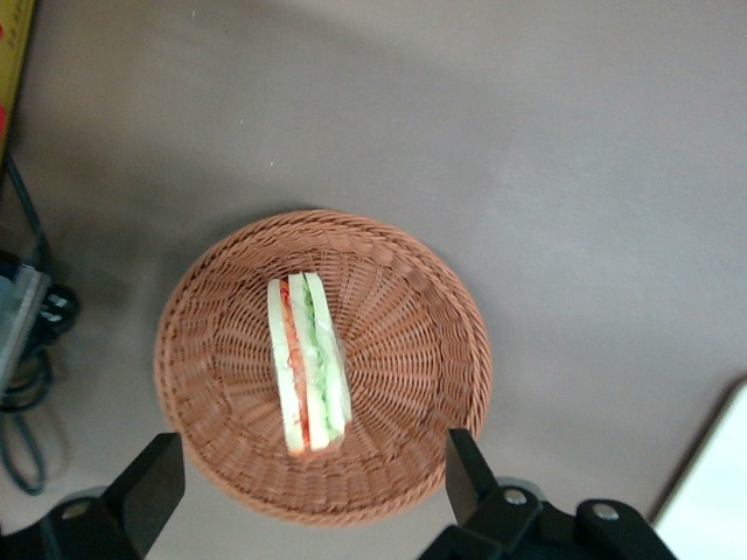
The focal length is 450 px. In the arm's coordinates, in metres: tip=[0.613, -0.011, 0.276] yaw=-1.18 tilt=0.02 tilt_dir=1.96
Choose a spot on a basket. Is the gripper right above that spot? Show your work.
Basket: pixel (409, 350)
Going straight down, the gripper lands at: (366, 297)
Gap right in the picture ≈ 0.039 m
Gap up in the picture ≈ -0.052 m
Picture right, in the arm's axes = (cos(yaw), sin(yaw)) = (cos(-1.18), sin(-1.18)) = (0.381, -0.925)
Picture up, in the arm's axes = (-sin(yaw), cos(yaw)) = (0.925, 0.381)
Move = gap right × picture right + gap up × picture up = 0.039 × (0.381, -0.925) + (-0.052) × (0.925, 0.381) = (-0.033, -0.056) m
New position = tip + move = (0.613, -0.011) + (-0.033, -0.056) = (0.580, -0.067) m
Distance to move = √((-0.033)² + (-0.056)²) = 0.065 m
Lined up (within 0.02 m)? 0.065 ≥ 0.02, so no
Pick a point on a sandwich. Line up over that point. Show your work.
Sandwich: pixel (307, 362)
Going straight down, the gripper lands at: (366, 297)
Gap right in the picture ≈ -0.044 m
Gap up in the picture ≈ -0.037 m
Picture right, in the arm's axes = (cos(yaw), sin(yaw)) = (cos(-1.18), sin(-1.18)) = (0.381, -0.925)
Picture up, in the arm's axes = (-sin(yaw), cos(yaw)) = (0.925, 0.381)
Move = gap right × picture right + gap up × picture up = -0.044 × (0.381, -0.925) + (-0.037) × (0.925, 0.381) = (-0.051, 0.027) m
New position = tip + move = (0.613, -0.011) + (-0.051, 0.027) = (0.562, 0.016) m
Distance to move = √((-0.051)² + 0.027²) = 0.058 m
Lined up before the move (within 0.02 m)? 0.058 ≥ 0.02, so no
